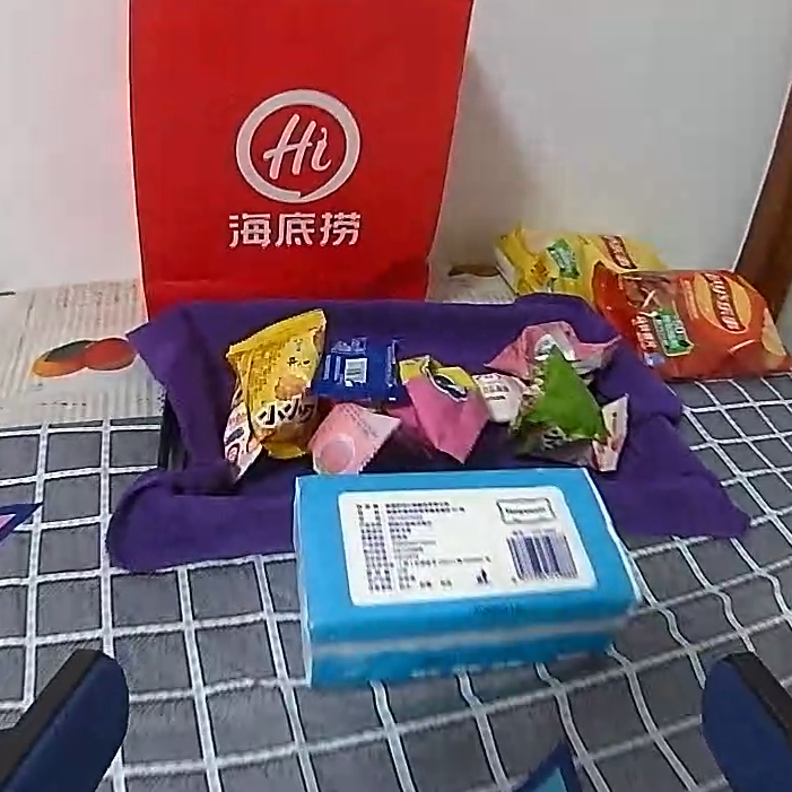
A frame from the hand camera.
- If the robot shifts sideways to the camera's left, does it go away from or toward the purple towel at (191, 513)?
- toward
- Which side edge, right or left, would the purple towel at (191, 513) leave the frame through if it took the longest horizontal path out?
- right
